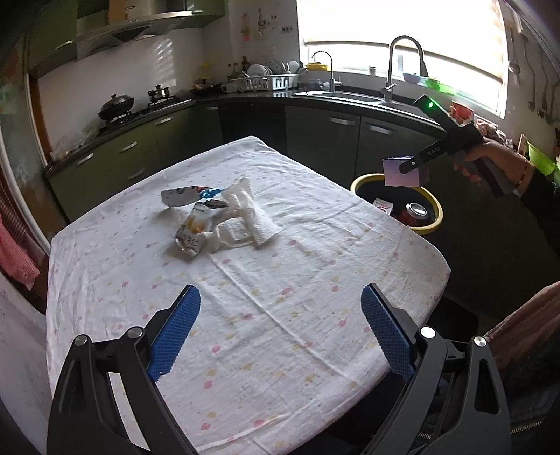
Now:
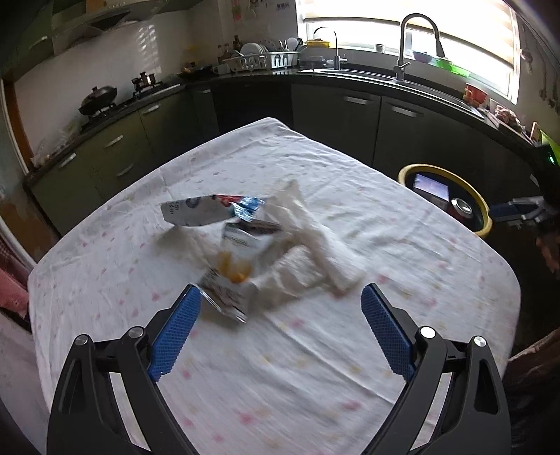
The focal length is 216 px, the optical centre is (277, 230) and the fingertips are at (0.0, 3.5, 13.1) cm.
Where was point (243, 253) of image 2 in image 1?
[201, 216]
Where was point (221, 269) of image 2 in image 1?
[187, 225]
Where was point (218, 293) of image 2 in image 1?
[183, 239]
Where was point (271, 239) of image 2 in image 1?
[220, 210]
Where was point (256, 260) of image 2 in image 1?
[209, 222]
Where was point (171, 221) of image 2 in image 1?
[166, 203]
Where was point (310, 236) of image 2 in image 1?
[246, 211]
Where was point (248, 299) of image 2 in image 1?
[200, 244]
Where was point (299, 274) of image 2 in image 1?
[233, 233]
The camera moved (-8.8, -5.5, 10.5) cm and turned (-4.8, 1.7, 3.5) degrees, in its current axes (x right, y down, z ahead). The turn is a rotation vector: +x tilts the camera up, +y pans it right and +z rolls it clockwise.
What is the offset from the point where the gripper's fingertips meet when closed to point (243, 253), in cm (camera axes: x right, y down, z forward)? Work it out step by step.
In image 1: (201, 216)
Lens distortion: too large to triangulate
Estimated depth: about 17.8 cm
Right of the camera = (x - centre x) * depth / focal length = (243 - 277) * 17.8 / 216 = -2.8 cm
Down from the camera = (y - centre y) * depth / focal length = (253 - 230) * 17.8 / 216 = 1.9 cm
Offset = (right, down, depth) - fingertips = (-2.8, 1.9, 17.8) - (0.0, 3.5, 13.1) = (-2.8, -1.6, 4.7) cm
Between the fingers? no
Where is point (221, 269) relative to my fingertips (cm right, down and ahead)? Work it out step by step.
In image 1: (187, 225)
Lens distortion: small
Corrected for the turn = (187, 225) rotated by (4.8, -1.7, -3.5) degrees = (178, 212)
Parallax in y = 212 - 269 = -57 px
Pixels from centre = 212 - 230 = -18 px
Depth = (focal length * move down - pixels from centre * move ahead) / parallax = (216 * (-5.5) - (-18) * 10.5) / (-57) = (-1188 - (-189)) / (-57) = -999 / (-57) = 17.5 cm
Right of the camera: about -4.7 cm
Down from the camera: about 3.2 cm
Offset = (right, down, depth) - fingertips = (-4.7, 3.2, 17.5) - (0.0, 3.5, 13.1) = (-4.7, -0.3, 4.4) cm
Between the fingers? no
